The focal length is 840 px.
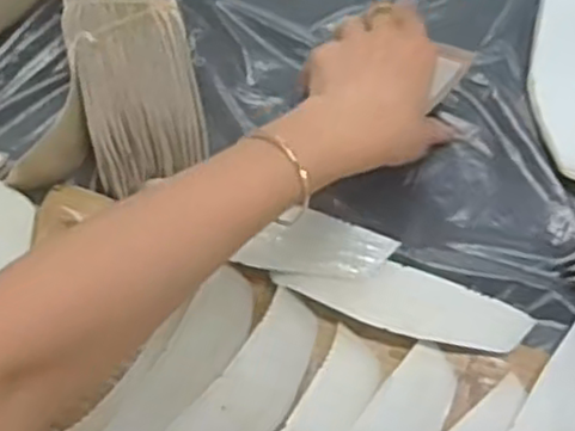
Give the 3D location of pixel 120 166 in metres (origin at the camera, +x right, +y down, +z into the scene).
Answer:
(-0.101, -0.029, 0.508)

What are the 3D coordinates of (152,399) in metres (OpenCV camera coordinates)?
(-0.071, 0.097, 0.437)

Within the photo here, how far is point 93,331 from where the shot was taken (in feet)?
1.112

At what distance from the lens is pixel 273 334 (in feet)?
1.526

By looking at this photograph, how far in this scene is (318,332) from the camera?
1.583 feet

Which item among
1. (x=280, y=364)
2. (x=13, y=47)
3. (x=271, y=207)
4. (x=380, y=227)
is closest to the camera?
(x=271, y=207)

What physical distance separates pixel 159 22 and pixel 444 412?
0.949 ft

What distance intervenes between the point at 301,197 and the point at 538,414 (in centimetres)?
18.2

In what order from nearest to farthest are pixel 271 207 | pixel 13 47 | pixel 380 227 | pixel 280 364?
pixel 271 207 → pixel 280 364 → pixel 380 227 → pixel 13 47

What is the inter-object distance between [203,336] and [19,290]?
15.2 cm

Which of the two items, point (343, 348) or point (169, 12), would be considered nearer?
point (343, 348)

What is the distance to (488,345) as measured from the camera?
0.481 m

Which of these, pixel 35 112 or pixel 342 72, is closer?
pixel 342 72

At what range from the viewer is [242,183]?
0.389 m

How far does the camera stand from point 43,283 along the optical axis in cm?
33.1

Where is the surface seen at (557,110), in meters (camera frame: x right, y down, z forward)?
(0.176, -0.068, 0.554)

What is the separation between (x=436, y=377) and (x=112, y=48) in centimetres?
27.4

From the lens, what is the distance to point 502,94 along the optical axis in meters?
0.560

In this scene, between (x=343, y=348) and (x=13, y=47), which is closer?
(x=343, y=348)

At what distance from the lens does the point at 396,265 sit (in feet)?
1.645

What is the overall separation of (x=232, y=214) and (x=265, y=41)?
0.224 meters

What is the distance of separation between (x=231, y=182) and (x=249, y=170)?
1.2 centimetres

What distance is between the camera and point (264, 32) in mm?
580
